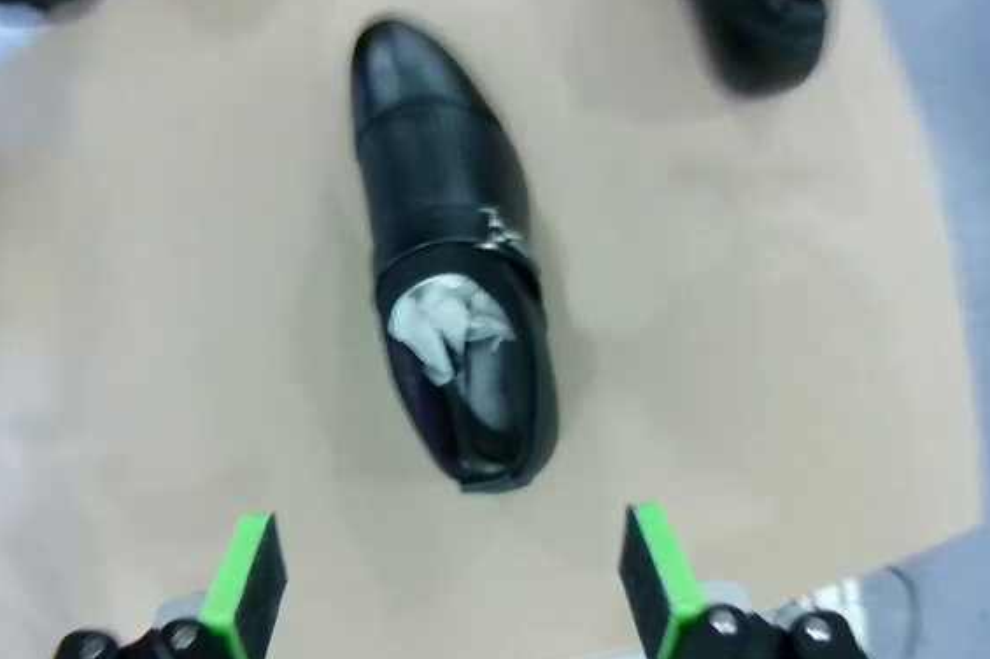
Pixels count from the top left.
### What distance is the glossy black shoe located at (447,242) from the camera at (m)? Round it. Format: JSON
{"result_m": 0.29}

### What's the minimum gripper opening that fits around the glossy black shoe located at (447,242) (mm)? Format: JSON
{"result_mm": 75}

